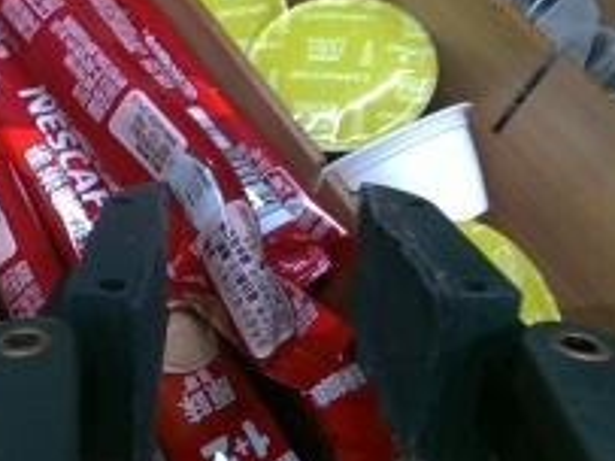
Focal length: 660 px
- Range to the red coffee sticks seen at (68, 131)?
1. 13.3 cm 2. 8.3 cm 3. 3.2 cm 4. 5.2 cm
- 1.
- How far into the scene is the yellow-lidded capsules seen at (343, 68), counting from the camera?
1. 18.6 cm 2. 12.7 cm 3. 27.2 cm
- 1.
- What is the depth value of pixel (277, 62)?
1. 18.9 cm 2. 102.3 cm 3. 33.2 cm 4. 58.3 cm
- 1.
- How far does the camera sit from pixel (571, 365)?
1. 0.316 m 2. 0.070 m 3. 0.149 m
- 2.
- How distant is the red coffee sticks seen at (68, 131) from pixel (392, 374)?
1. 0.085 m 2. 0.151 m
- 1.
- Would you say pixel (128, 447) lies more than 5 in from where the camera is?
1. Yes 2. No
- 2.
